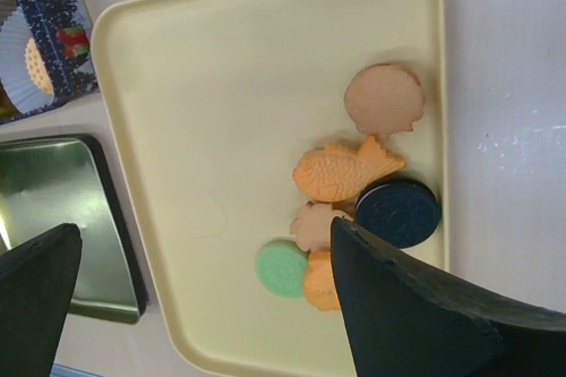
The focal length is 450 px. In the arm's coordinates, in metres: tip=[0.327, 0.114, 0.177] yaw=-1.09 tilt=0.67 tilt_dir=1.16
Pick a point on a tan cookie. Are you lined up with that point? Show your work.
Tan cookie: at (384, 99)
Where the gripper would land if lowered vertically: (319, 123)
Gap right in the picture ≈ 0.037 m
Gap up in the picture ≈ 0.021 m
Picture right, in the arm's axes = (cos(yaw), sin(yaw)) = (cos(-1.09), sin(-1.09)) = (0.462, -0.887)
Picture up, in the arm's axes = (-sin(yaw), cos(yaw)) = (0.887, 0.462)
Move = gap right × picture right + gap up × picture up = 0.037 × (0.462, -0.887) + 0.021 × (0.887, 0.462) = (0.036, -0.023) m
Target = tip + move = (0.327, 0.114) + (0.036, -0.023) = (0.363, 0.091) m
Distance to move = √(0.036² + (-0.023)²) = 0.043 m
Lined up (within 0.02 m)? 0.043 ≥ 0.02, so no
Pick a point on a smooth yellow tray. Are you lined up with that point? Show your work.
Smooth yellow tray: at (225, 73)
Where the gripper would land if lowered vertically: (319, 123)
Gap right in the picture ≈ -0.063 m
Gap up in the picture ≈ 0.027 m
Picture right, in the arm's axes = (cos(yaw), sin(yaw)) = (cos(-1.09), sin(-1.09)) = (0.462, -0.887)
Picture up, in the arm's axes = (-sin(yaw), cos(yaw)) = (0.887, 0.462)
Move = gap right × picture right + gap up × picture up = -0.063 × (0.462, -0.887) + 0.027 × (0.887, 0.462) = (-0.005, 0.068) m
Target = tip + move = (0.327, 0.114) + (-0.005, 0.068) = (0.322, 0.182) m
Distance to move = √((-0.005)² + 0.068²) = 0.068 m
Lined up (within 0.02 m)? 0.068 ≥ 0.02, so no
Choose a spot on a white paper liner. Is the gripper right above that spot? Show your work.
White paper liner: at (25, 95)
Where the gripper would land if lowered vertically: (319, 123)
Gap right in the picture ≈ -0.220 m
Gap up in the picture ≈ 0.006 m
Picture right, in the arm's axes = (cos(yaw), sin(yaw)) = (cos(-1.09), sin(-1.09)) = (0.462, -0.887)
Picture up, in the arm's axes = (-sin(yaw), cos(yaw)) = (0.887, 0.462)
Move = gap right × picture right + gap up × picture up = -0.220 × (0.462, -0.887) + 0.006 × (0.887, 0.462) = (-0.096, 0.198) m
Target = tip + move = (0.327, 0.114) + (-0.096, 0.198) = (0.231, 0.312) m
Distance to move = √((-0.096)² + 0.198²) = 0.220 m
Lined up (within 0.02 m)? 0.220 ≥ 0.02, so no
